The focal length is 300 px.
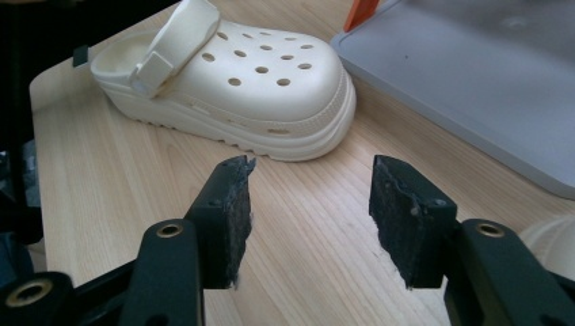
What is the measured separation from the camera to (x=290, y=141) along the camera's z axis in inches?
8.70

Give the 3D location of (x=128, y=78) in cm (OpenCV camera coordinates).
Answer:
(-13.2, -7.0, 24.3)

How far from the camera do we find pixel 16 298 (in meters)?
0.053

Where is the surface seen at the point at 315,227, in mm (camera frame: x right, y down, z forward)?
(20, 45, 206)

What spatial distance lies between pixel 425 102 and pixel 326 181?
0.104m

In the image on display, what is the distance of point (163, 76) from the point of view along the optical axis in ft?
0.711

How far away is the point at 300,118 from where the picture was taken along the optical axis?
0.202 meters

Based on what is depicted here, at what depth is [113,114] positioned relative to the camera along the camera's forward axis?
32.3 cm

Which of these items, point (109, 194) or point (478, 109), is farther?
point (109, 194)

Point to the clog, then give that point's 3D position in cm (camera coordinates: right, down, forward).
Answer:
[238,82], at (-3.5, -5.7, 21.0)

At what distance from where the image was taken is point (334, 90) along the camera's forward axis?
0.200 m

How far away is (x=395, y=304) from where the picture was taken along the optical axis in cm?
17.0

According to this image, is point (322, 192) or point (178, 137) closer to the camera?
point (322, 192)

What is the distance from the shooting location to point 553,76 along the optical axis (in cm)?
22.4

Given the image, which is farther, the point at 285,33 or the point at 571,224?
the point at 285,33

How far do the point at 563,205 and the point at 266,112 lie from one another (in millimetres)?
197

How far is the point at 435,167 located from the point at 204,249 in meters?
0.190

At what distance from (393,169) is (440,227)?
0.93 inches
